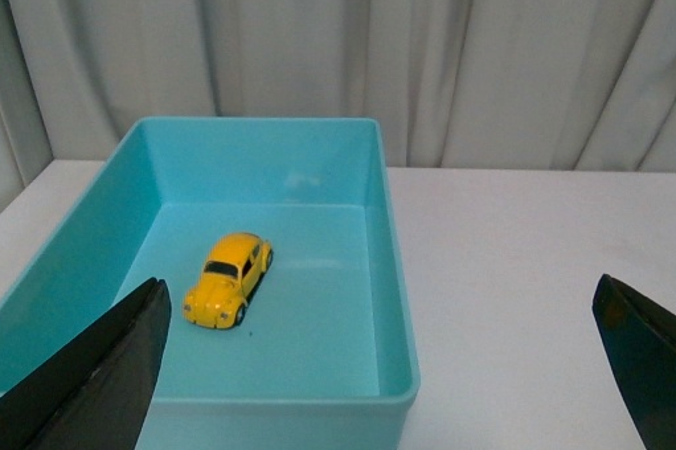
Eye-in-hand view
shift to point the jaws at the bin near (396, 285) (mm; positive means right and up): 34, -150
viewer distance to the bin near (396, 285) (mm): 320
